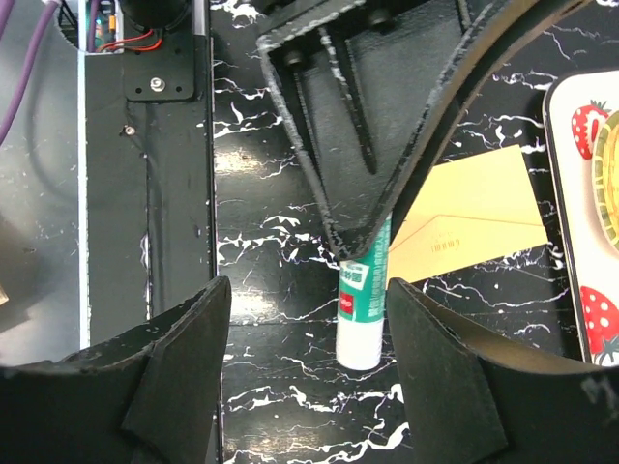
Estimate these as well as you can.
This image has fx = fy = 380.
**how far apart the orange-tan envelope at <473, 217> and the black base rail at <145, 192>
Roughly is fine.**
~34 cm

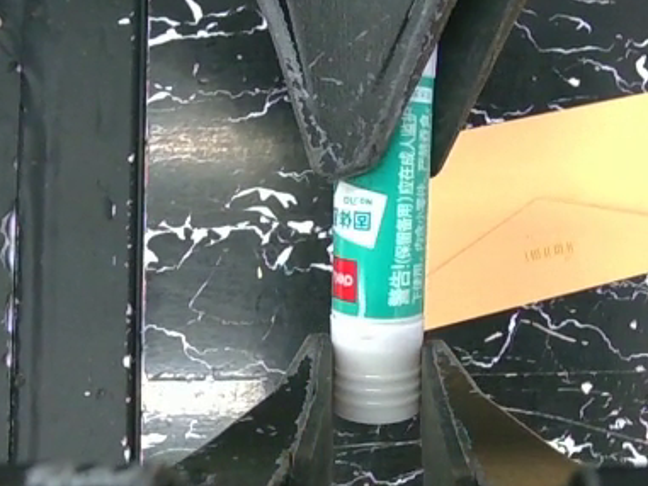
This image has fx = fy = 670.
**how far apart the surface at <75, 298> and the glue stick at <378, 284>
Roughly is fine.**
~29 cm

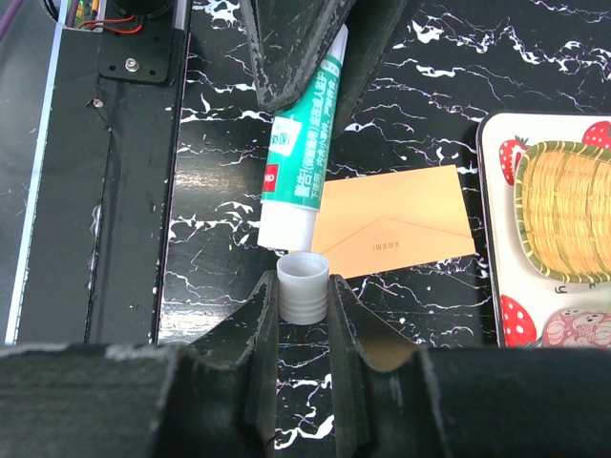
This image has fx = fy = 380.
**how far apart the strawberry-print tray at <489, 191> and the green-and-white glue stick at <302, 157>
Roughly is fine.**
~41 cm

